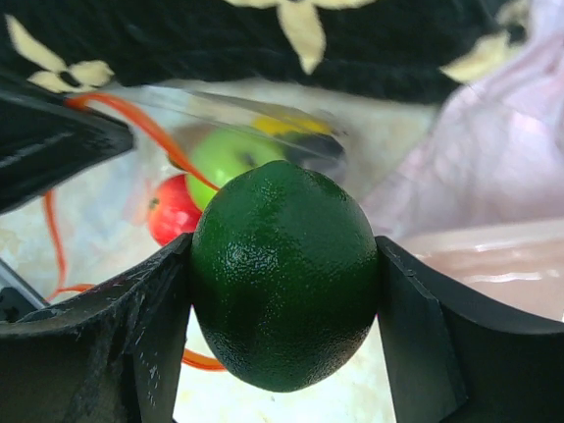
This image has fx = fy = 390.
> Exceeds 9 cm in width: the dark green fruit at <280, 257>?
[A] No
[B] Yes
A
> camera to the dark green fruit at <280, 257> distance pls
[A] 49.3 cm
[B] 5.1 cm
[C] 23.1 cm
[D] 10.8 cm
D
